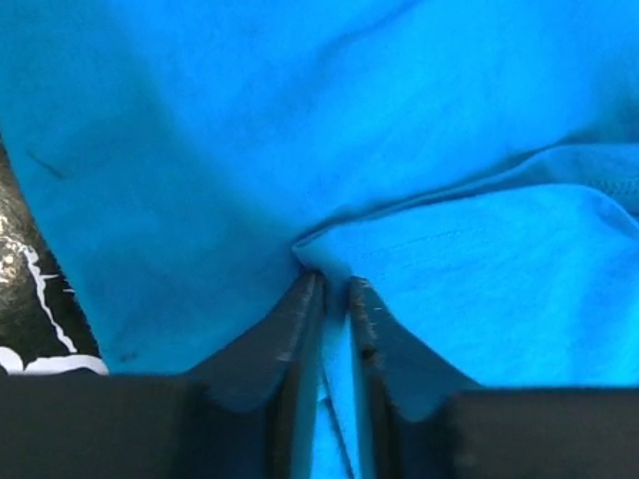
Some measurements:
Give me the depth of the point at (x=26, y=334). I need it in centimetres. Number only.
12.9
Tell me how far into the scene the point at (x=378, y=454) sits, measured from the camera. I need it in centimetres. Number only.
6.7
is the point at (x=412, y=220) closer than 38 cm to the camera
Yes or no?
yes
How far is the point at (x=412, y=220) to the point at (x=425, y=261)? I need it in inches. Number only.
0.6
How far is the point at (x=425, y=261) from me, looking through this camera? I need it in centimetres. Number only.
16.0
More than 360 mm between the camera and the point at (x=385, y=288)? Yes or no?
no
